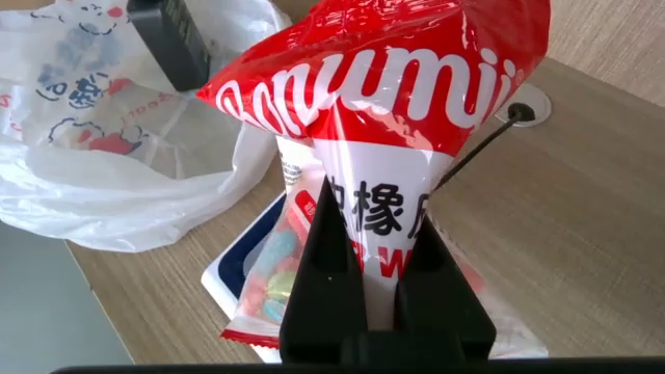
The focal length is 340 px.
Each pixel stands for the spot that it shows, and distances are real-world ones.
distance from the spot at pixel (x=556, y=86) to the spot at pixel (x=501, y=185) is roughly 13.9 cm
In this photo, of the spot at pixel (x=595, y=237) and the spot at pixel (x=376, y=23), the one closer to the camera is the spot at pixel (x=376, y=23).
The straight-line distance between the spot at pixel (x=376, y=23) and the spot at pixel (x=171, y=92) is 35.5 cm.
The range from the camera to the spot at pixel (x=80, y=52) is 35.7 cm.
